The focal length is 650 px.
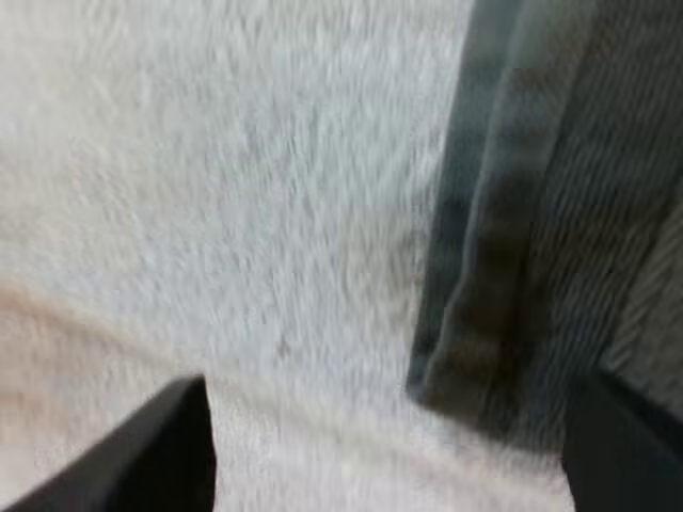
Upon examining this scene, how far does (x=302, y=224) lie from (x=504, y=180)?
3.11 inches

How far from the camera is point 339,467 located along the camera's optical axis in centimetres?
19.8

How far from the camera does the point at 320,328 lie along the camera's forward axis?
0.193 metres

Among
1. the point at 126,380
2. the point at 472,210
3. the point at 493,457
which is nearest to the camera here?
the point at 472,210

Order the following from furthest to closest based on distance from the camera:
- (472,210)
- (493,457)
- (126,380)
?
(126,380) > (493,457) > (472,210)

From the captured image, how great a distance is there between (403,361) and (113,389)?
0.123 meters

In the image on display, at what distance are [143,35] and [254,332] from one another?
0.099m

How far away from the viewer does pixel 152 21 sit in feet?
0.659

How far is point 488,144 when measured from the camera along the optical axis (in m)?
0.129

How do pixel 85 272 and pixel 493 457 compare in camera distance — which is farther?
pixel 85 272

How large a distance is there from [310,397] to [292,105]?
87 millimetres

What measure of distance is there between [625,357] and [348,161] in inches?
3.34

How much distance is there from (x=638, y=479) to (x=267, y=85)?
136 millimetres

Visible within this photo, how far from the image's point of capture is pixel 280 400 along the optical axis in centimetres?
20.5

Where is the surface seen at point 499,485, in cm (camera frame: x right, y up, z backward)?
(4.0, -5.8, -17.3)

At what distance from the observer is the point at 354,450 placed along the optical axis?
0.637ft

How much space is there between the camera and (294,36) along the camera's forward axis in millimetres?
177

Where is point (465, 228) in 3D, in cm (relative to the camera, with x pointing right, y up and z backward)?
(2.4, 0.8, -13.3)

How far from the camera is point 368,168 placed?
17.5 cm

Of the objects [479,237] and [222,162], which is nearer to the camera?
[479,237]

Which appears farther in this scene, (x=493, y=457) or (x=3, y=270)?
(x=3, y=270)

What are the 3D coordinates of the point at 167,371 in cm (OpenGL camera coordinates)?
(-6.4, -3.7, -22.9)

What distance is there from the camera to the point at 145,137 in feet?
0.697
